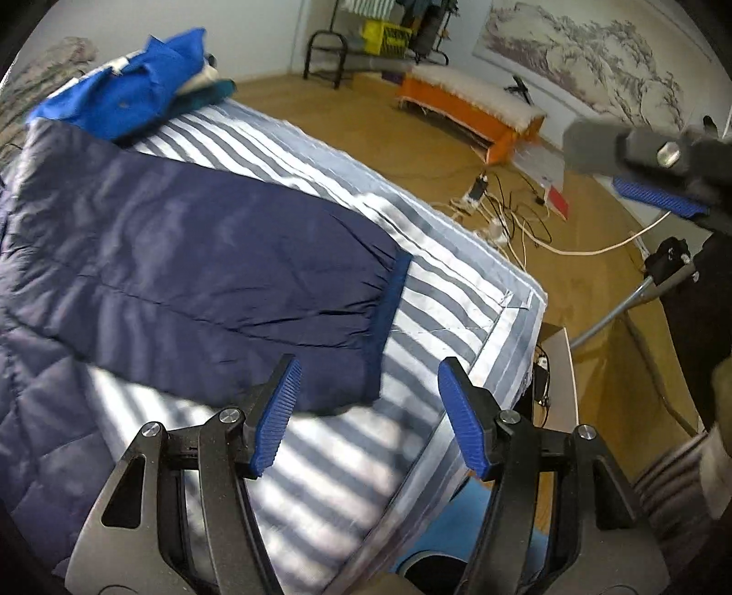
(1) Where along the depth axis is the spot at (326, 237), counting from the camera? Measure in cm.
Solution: Around 20.8 cm
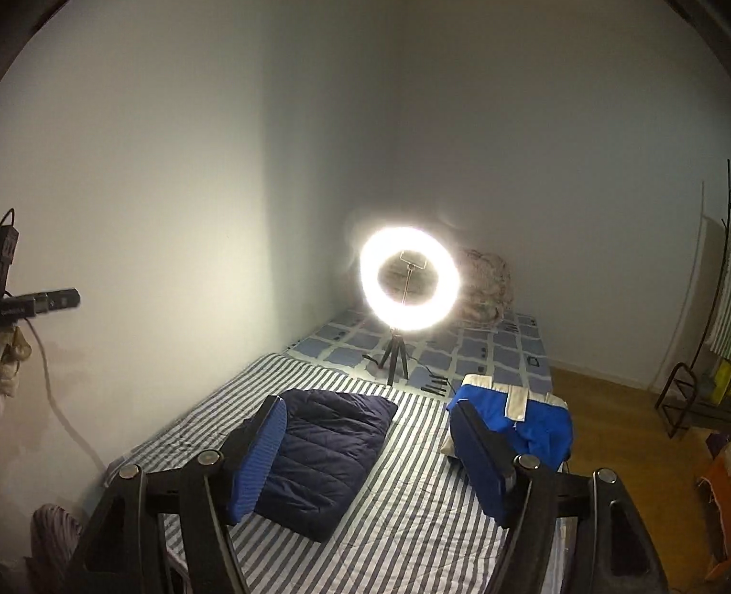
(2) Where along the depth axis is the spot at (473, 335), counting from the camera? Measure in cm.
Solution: Around 117.3 cm
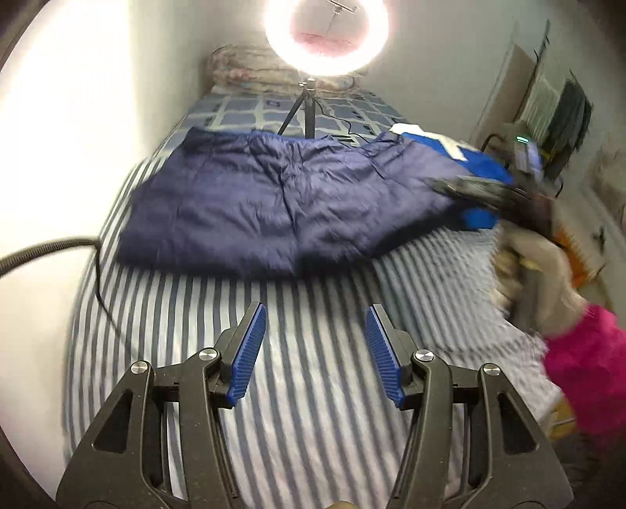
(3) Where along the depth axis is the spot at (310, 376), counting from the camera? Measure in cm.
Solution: Around 24.4 cm
